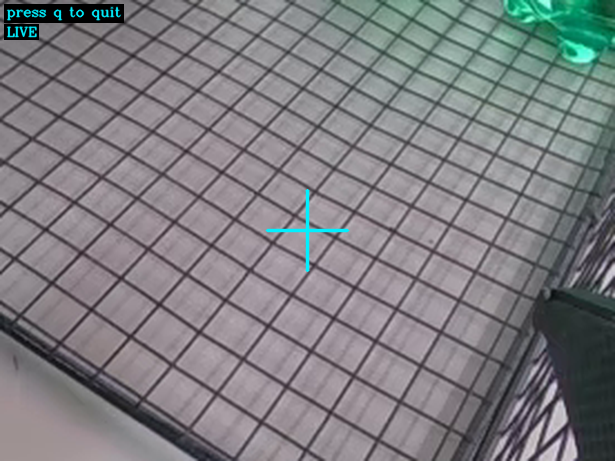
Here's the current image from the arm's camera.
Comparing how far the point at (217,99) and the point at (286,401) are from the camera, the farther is the point at (217,99).
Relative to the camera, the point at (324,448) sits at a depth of 0.220 m.
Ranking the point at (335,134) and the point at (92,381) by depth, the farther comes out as the point at (335,134).
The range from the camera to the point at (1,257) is 0.228 m.
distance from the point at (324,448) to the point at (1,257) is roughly 0.098 m
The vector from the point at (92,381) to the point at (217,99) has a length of 0.113 m.
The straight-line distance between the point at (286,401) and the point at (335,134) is 0.101 m.
